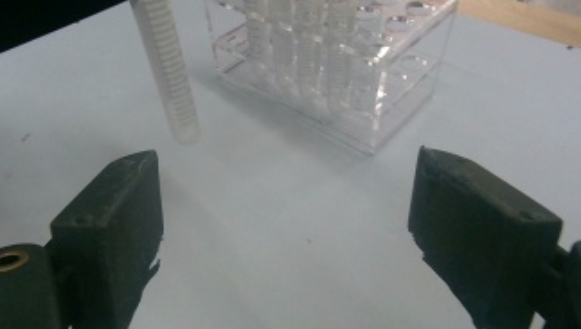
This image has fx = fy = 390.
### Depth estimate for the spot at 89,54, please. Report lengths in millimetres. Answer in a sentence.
The depth is 367mm.

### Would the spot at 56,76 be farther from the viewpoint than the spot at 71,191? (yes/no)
yes

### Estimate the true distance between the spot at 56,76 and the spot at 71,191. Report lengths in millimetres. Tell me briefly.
152mm or so.

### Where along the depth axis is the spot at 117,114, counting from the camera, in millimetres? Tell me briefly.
Close to 303mm.

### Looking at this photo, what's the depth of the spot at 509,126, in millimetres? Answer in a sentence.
It's roughly 279mm from the lens.

